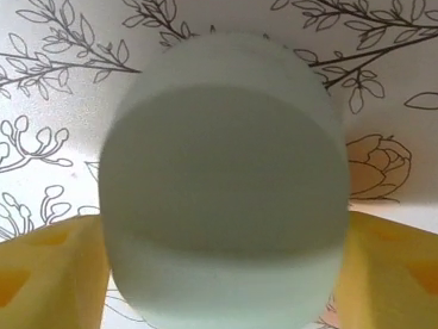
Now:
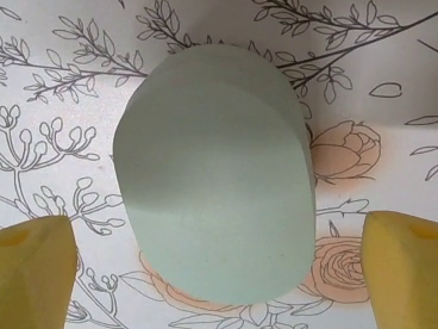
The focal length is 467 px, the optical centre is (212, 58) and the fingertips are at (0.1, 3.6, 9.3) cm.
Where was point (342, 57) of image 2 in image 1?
[375, 59]
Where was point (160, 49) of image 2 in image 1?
[150, 39]
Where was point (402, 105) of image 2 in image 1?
out of view
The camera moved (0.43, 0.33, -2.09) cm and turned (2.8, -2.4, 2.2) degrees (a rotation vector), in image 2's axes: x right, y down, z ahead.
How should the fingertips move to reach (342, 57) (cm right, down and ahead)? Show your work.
Match in image 1: (375, 59)
Lens distortion: small
Without the rotation = (375, 59) rotated by (-2.8, 2.4, -2.2) degrees = (398, 75)
Shift in x = 398 - 342 = 56 px
Pixels from centre = 398 - 212 = 186 px
Depth = (focal length * move right - pixels from centre * move ahead) / shift = (467 * 0.43 - 186 * (-2.09)) / 56 = (200.81 - (-388.74)) / 56 = 589.55 / 56 = 10.5 cm
Right of the camera = (x - centre x) * depth / focal length = (342 - 212) * 10.5 / 467 = 2.9 cm
Down from the camera = (y - centre y) * depth / focal length = (57 - 58) * 10.5 / 467 = 0.0 cm
Offset = (right, down, depth) - fingertips = (2.9, 0.0, 10.5) - (0.1, 3.6, 9.3) = (2.8, -3.6, 1.2) cm
Between the fingers? no
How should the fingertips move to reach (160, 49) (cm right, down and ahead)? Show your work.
Match in image 1: (150, 39)
Lens distortion: small
Without the rotation = (150, 39) rotated by (-2.8, 2.4, -2.2) degrees = (170, 64)
Shift in y = 64 - 49 = 15 px
Pixels from centre = 64 - 58 = 6 px
Depth = (focal length * move down - pixels from centre * move ahead) / shift = (467 * 0.33 - 6 * (-2.09)) / 15 = (154.11 - (-12.54)) / 15 = 166.65 / 15 = 11.1 cm
Right of the camera = (x - centre x) * depth / focal length = (160 - 212) * 11.1 / 467 = -1.2 cm
Down from the camera = (y - centre y) * depth / focal length = (49 - 58) * 11.1 / 467 = -0.2 cm
Offset = (right, down, depth) - fingertips = (-1.2, -0.2, 11.1) - (0.1, 3.6, 9.3) = (-1.3, -3.8, 1.8) cm
Between the fingers? no
